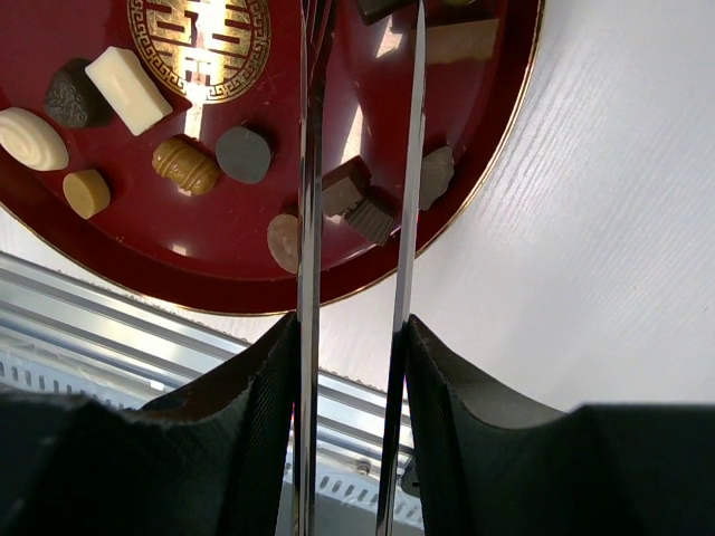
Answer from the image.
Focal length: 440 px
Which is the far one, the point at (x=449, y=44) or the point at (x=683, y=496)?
The point at (x=449, y=44) is more distant.
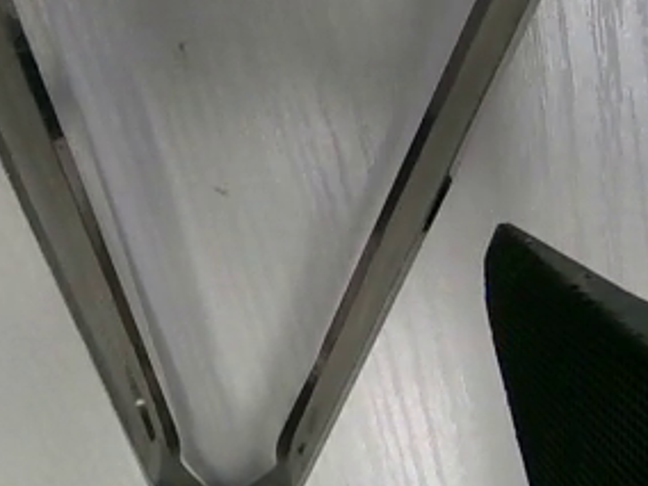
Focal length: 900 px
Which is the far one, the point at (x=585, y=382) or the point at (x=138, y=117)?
The point at (x=138, y=117) is more distant.
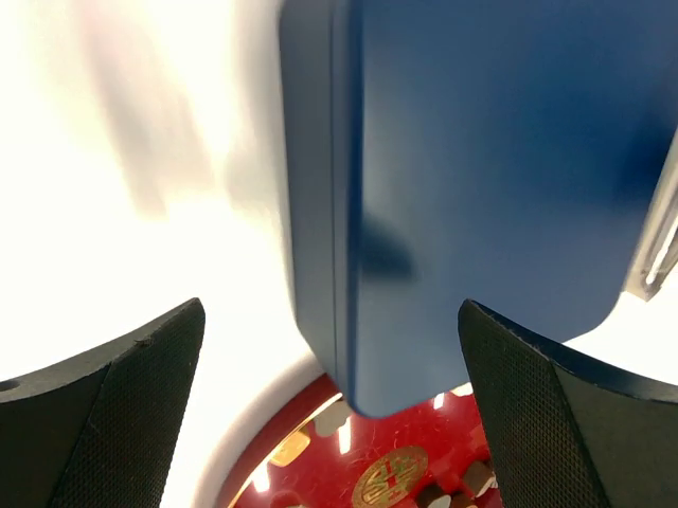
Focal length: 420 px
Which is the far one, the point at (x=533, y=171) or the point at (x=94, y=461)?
The point at (x=533, y=171) is more distant.
